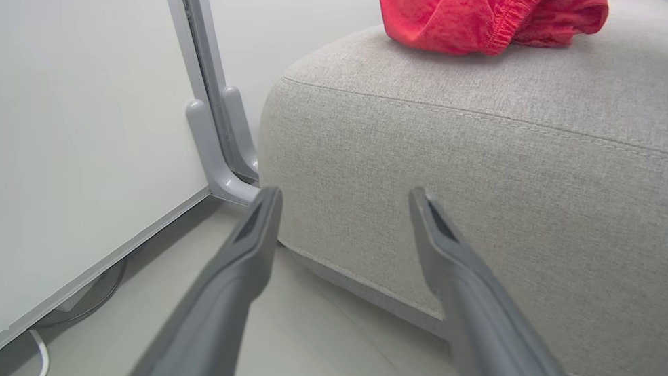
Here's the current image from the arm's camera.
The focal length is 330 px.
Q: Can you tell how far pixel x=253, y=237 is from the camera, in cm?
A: 8.9 centimeters
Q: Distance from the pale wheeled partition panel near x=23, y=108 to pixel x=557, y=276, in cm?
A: 56.9 centimeters
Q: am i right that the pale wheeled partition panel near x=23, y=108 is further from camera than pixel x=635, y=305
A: yes
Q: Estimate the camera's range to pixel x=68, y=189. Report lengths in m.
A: 0.448 meters
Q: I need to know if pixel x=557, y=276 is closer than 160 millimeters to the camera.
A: no
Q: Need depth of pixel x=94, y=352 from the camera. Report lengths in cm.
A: 48.0 centimeters
